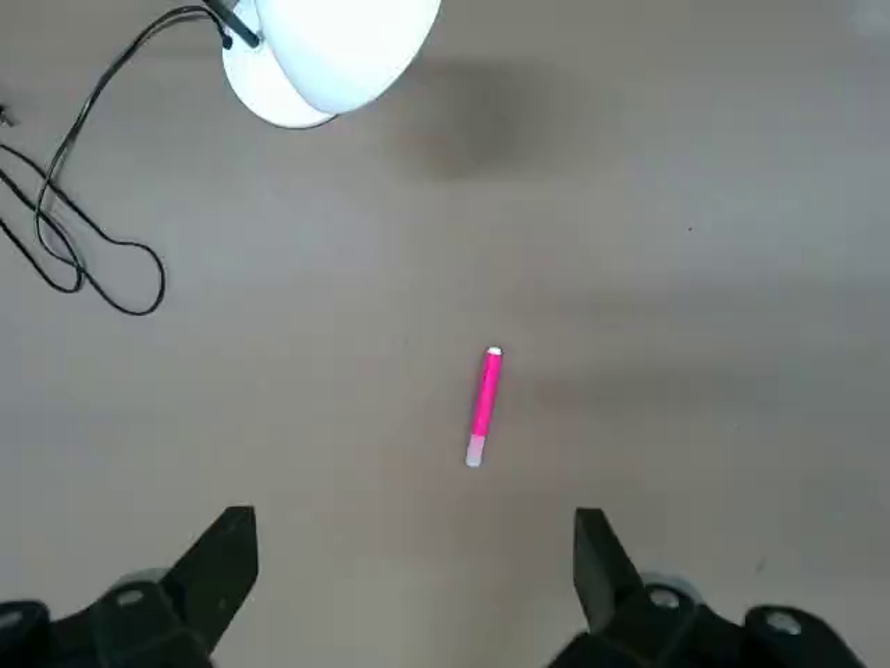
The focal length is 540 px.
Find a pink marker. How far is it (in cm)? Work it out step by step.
Position in the image: (483, 408)
Opposite edges: (472, 467), (495, 347)
Size in the image = √((495 - 472)² + (467 - 347)²) = 122 px
Actual size ≈ 13.6 cm
Distance from the camera = focal length · actual size / size in the image = 540 · 13.6 / 122 = 60.2 cm
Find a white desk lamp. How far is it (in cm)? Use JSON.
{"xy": [335, 54], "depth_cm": 27.8}
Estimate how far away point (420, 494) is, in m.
0.61
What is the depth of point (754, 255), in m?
0.57
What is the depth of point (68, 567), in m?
0.61
